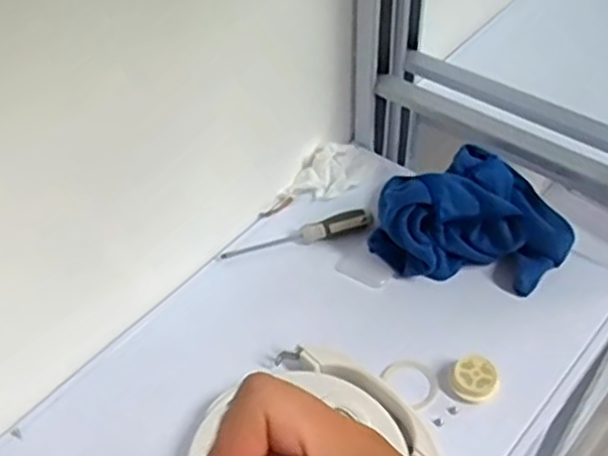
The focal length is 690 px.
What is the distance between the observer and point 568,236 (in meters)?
0.807

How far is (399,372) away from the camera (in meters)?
0.728

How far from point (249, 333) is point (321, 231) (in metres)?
0.153

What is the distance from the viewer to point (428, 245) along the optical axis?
0.770 meters

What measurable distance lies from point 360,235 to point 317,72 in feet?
0.684

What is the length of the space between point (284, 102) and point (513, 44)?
0.978 feet

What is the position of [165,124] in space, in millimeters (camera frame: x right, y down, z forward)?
(-170, -127, 846)

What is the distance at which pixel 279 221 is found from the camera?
0.888 meters

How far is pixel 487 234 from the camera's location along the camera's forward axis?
780 mm

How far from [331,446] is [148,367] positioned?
1.862 ft

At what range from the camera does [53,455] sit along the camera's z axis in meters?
0.682

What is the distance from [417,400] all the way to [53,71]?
0.555 m

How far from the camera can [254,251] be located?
84.7cm

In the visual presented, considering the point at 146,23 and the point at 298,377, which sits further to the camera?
the point at 146,23

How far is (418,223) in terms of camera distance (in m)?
0.759

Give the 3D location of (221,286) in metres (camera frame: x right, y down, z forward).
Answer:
(-0.099, 0.070, 0.823)

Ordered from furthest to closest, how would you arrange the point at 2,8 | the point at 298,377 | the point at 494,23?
1. the point at 494,23
2. the point at 2,8
3. the point at 298,377

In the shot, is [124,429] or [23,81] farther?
[23,81]

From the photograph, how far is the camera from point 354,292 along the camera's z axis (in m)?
0.809

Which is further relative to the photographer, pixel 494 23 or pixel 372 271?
pixel 494 23

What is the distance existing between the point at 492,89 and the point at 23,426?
67.8cm

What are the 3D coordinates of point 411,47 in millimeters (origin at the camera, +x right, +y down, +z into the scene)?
(141, -239, 940)

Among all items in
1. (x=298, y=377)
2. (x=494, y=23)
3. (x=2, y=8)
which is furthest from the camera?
(x=494, y=23)
